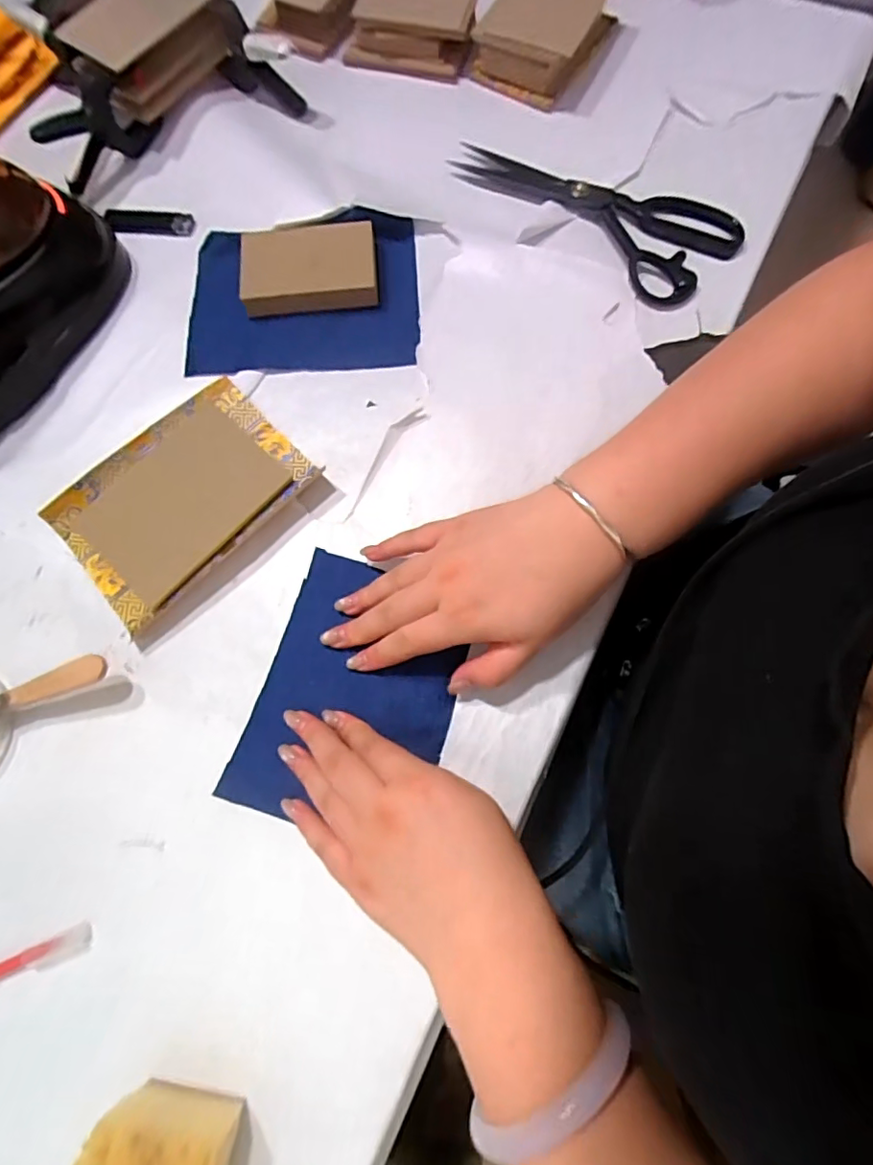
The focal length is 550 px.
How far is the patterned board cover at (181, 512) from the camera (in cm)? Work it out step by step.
Edges: (93, 583), (284, 433)
Actual size parallel to the image plane ≈ 17.6 cm
Size in pixels = √((284 - 93)² + (583 - 433)²) = 243 px
Depth = focal length × actual size / size in pixels = 550 × 17.6 / 243 = 39.8 cm
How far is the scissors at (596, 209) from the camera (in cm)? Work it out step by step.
Edges: (452, 165), (745, 239)
Actual size parallel to the image plane ≈ 24.4 cm
Size in pixels = √((745 - 452)² + (239 - 165)²) = 302 px
Depth = focal length × actual size / size in pixels = 550 × 24.4 / 302 = 44.4 cm
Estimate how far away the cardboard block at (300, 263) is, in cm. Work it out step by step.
Edges: (239, 278), (377, 267)
Actual size parallel to the image plane ≈ 10.9 cm
Size in pixels = √((377 - 239)² + (278 - 267)²) = 138 px
Depth = focal length × actual size / size in pixels = 550 × 10.9 / 138 = 43.4 cm
